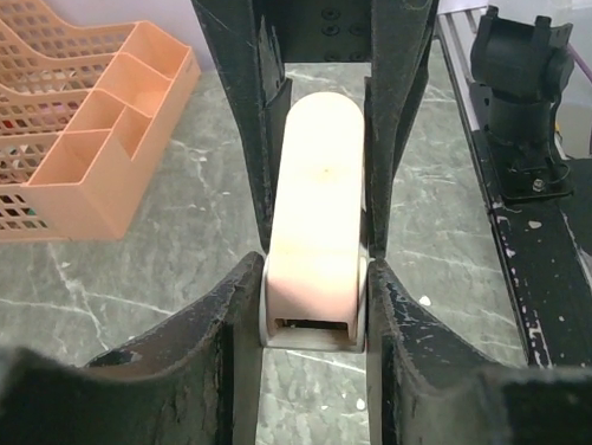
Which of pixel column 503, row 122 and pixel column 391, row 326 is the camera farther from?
pixel column 503, row 122
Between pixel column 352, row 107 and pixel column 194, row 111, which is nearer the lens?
pixel column 352, row 107
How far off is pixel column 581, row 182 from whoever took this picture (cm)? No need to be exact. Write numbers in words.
forty-eight centimetres
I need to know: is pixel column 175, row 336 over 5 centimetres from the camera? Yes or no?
yes
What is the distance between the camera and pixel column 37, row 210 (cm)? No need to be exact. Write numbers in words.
fifty-seven centimetres
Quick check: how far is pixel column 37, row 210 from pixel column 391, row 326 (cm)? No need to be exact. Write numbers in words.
fifty-five centimetres
